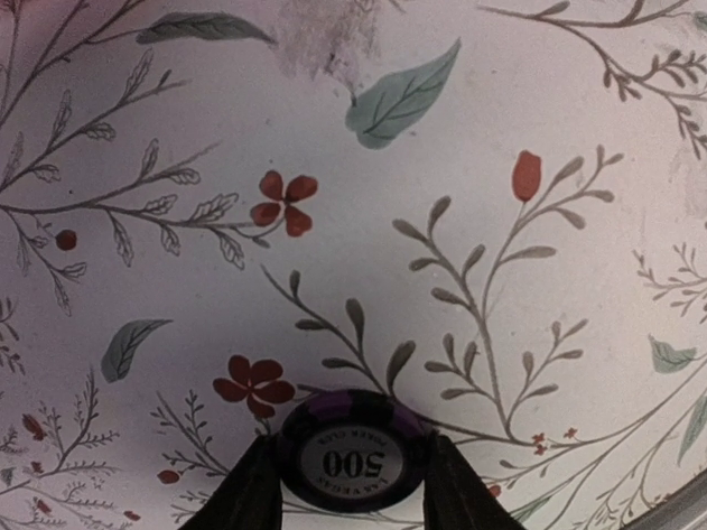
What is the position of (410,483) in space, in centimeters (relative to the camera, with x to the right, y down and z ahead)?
(1.5, 5.8, 9.0)

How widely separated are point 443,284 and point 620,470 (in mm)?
101

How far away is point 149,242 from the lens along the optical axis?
0.082m

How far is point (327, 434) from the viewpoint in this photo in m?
0.085

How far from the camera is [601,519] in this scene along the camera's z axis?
0.104 metres

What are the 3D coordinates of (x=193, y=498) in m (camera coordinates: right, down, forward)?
(-0.052, 0.076, 0.101)

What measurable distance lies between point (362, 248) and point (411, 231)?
1.1 centimetres

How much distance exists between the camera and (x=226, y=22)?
0.071m

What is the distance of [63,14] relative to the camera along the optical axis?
2.67 inches

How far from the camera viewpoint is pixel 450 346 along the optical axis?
0.087 meters

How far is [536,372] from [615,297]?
0.029 metres

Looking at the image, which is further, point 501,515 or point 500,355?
point 500,355

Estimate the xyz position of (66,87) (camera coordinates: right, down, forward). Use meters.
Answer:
(-0.075, -0.046, 0.073)

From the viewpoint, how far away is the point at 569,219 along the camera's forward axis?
0.262 feet

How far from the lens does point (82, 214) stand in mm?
81

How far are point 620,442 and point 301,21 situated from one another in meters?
0.151

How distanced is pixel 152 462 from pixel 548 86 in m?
0.151

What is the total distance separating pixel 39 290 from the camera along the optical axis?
86mm

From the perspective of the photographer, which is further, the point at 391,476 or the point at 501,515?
the point at 391,476

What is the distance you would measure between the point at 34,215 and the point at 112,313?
0.124 ft
